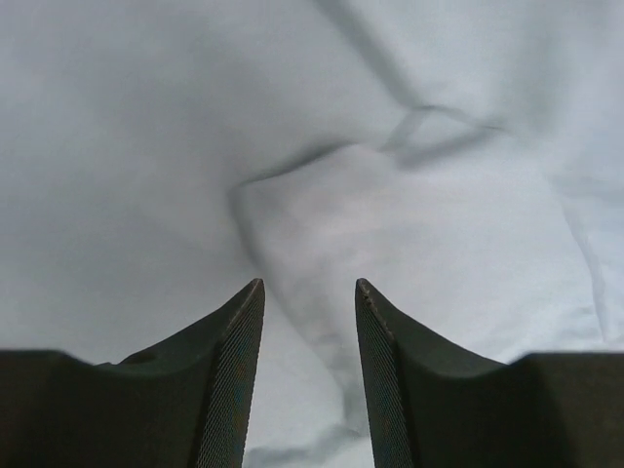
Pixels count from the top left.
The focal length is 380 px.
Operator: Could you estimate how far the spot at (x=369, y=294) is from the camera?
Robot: 122 millimeters
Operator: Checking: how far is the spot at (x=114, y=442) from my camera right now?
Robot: 45 millimeters
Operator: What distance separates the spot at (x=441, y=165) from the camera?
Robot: 205 millimeters
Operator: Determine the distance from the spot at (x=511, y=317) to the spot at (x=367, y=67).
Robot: 191 millimeters
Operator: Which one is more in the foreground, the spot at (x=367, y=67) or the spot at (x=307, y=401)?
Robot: The spot at (x=367, y=67)
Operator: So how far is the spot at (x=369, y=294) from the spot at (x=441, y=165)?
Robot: 113 millimeters
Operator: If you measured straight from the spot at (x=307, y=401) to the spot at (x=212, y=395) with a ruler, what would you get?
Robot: 201 millimeters
